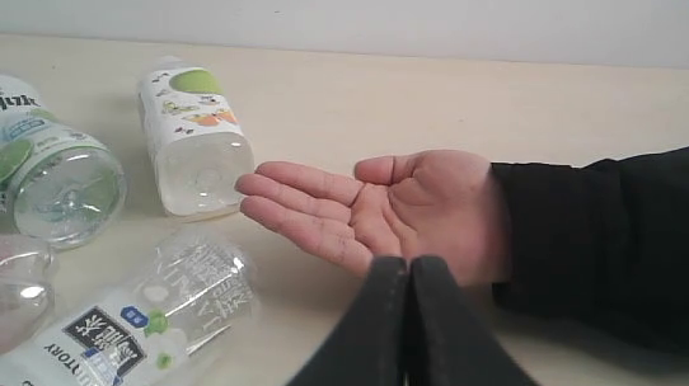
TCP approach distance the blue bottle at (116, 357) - 4.6 inches
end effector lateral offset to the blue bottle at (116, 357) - 4.7 inches left
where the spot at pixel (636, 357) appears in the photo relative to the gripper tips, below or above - below
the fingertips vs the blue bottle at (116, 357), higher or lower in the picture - higher
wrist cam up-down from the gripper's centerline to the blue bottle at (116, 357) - 4.4 inches down
